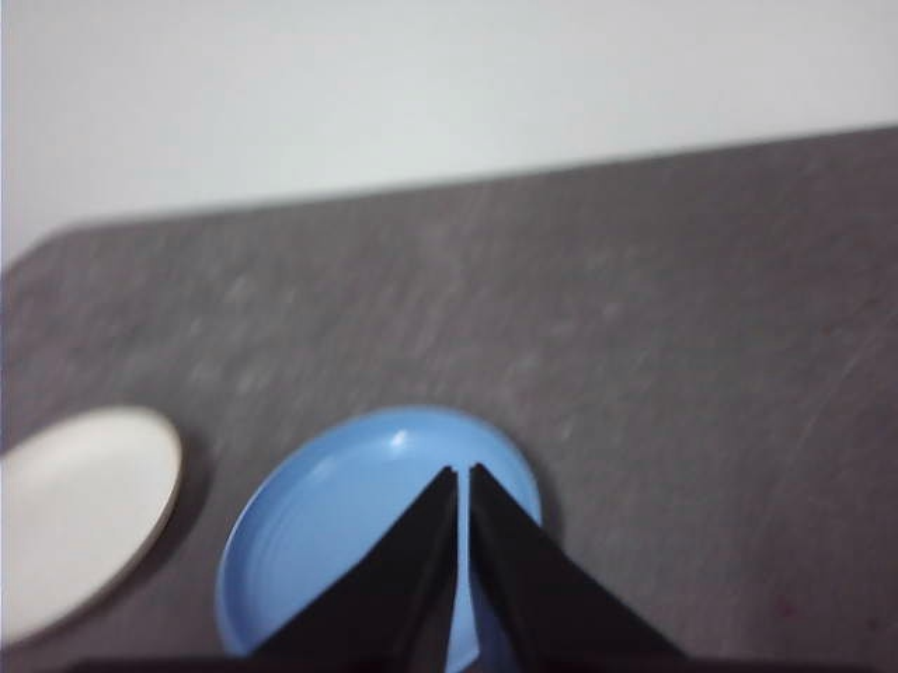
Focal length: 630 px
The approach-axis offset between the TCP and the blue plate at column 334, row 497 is 26.2 cm.
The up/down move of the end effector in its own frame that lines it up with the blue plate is 19.0 cm down.
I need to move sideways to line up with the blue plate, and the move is 8.7 cm to the left.
